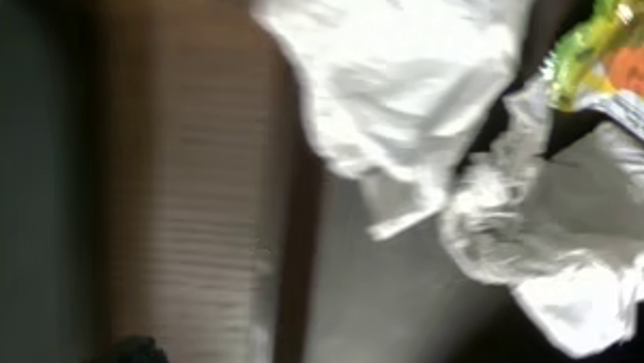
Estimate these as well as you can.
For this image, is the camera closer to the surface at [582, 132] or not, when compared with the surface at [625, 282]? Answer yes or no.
No
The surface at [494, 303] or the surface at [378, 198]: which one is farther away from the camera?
surface at [494, 303]
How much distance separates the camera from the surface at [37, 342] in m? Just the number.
0.230
